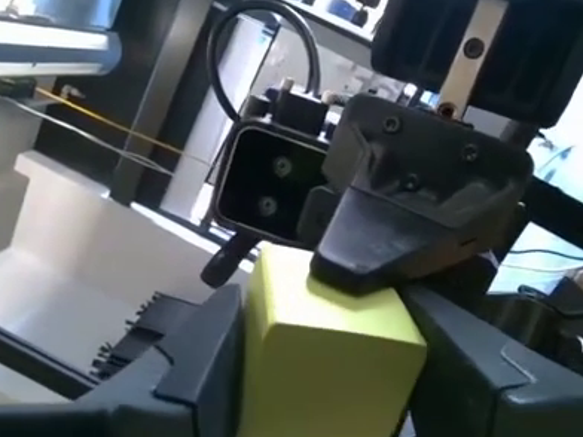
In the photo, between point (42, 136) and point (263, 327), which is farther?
point (42, 136)

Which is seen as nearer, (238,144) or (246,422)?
(246,422)

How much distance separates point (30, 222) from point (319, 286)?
13.058 feet

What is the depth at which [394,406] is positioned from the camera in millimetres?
91

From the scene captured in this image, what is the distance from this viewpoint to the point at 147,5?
3.15 m

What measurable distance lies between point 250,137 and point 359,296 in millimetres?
148

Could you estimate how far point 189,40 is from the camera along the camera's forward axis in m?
3.07

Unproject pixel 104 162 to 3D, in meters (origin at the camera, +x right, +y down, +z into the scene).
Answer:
(-1.373, -0.410, 3.485)

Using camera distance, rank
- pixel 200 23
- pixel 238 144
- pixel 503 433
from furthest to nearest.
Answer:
pixel 200 23, pixel 238 144, pixel 503 433

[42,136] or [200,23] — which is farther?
[42,136]

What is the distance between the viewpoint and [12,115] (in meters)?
3.48

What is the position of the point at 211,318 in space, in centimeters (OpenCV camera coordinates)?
(-1.4, 1.8, 8.5)

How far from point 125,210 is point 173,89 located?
3.151 ft

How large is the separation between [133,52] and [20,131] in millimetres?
1176

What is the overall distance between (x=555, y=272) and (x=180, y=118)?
2.94 m

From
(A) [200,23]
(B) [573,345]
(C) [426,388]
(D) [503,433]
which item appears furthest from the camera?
(A) [200,23]

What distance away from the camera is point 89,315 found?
3436 mm

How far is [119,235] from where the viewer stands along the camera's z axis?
3521mm

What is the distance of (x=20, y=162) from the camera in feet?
11.62

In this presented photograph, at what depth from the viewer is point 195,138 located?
10.980 feet

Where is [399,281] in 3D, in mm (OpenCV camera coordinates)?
(24, 14, 109)

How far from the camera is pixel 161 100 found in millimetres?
3198

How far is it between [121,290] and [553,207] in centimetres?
323.8
